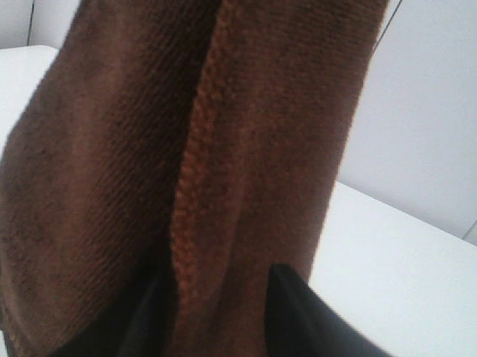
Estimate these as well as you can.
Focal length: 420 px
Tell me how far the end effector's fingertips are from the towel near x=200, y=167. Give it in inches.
1.8in
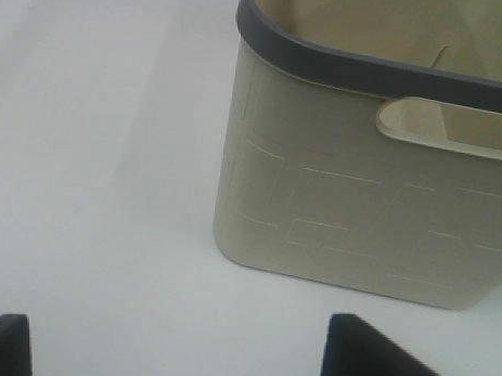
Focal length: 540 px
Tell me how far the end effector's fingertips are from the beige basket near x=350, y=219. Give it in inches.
10.3in
